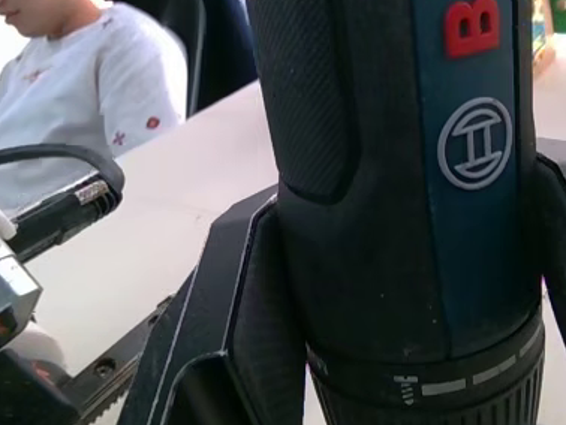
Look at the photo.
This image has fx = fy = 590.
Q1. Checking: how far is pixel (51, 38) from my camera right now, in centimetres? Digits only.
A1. 97.9

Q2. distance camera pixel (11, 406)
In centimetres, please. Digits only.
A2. 13.6

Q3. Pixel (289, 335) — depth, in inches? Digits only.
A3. 3.3

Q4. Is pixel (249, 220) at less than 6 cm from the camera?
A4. no

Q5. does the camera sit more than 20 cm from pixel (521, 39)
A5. no

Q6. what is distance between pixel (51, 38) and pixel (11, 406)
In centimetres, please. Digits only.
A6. 95.8

